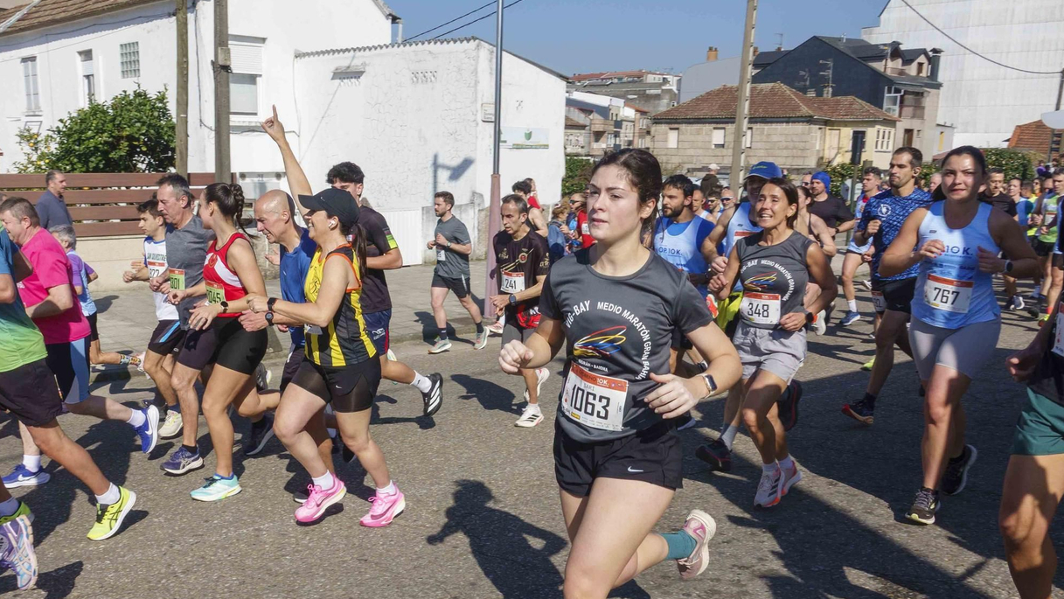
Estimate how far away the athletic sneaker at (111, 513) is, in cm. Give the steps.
Edges: (125, 487), (93, 540)
Physical size across the line of sight ≈ 28.9 cm
Apparent size = √((125 − 93)² + (540 − 487)²) = 62 px
Focal length ≈ 930 px
Distance from the camera = focal length × physical size / apparent size = 930 × 28.9 / 62 = 433.5 cm
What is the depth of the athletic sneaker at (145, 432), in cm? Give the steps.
Edges: (150, 403), (147, 455)
Physical size across the line of sight ≈ 30.4 cm
Apparent size = √((150 − 147)² + (455 − 403)²) = 52 px
Distance from the camera = focal length × physical size / apparent size = 930 × 30.4 / 52 = 543.7 cm
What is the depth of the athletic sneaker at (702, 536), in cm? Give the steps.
Edges: (703, 511), (688, 579)
Physical size across the line of sight ≈ 21.3 cm
Apparent size = √((703 − 688)² + (579 − 511)²) = 70 px
Distance from the camera = focal length × physical size / apparent size = 930 × 21.3 / 70 = 283.0 cm
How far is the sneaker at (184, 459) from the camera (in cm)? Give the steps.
Edges: (161, 468), (200, 453)
Physical size across the line of sight ≈ 24.3 cm
Apparent size = √((200 − 161)² + (468 − 453)²) = 42 px
Distance from the camera = focal length × physical size / apparent size = 930 × 24.3 / 42 = 538.1 cm
